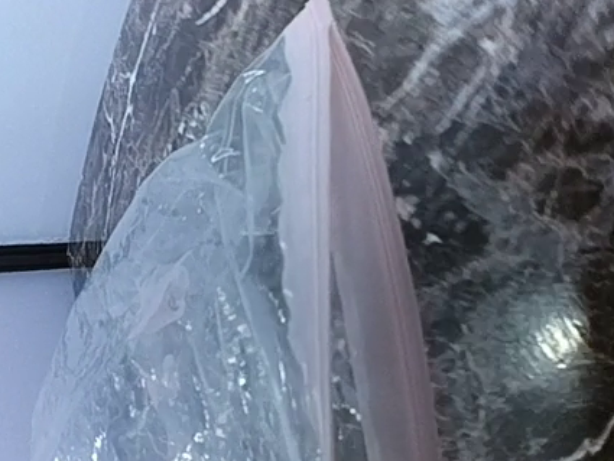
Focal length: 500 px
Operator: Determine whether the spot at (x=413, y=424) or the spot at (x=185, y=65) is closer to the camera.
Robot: The spot at (x=413, y=424).
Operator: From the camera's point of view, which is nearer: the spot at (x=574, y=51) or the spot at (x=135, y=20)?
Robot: The spot at (x=574, y=51) is in front.
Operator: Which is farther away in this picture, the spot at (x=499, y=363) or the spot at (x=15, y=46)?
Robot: The spot at (x=15, y=46), I'd say.
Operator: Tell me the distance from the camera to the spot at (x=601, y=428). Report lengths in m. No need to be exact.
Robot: 0.11 metres.
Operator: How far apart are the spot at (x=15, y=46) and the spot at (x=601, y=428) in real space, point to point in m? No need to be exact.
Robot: The distance is about 0.55 metres.
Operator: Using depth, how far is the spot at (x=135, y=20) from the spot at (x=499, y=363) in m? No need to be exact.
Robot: About 0.41 metres apart.
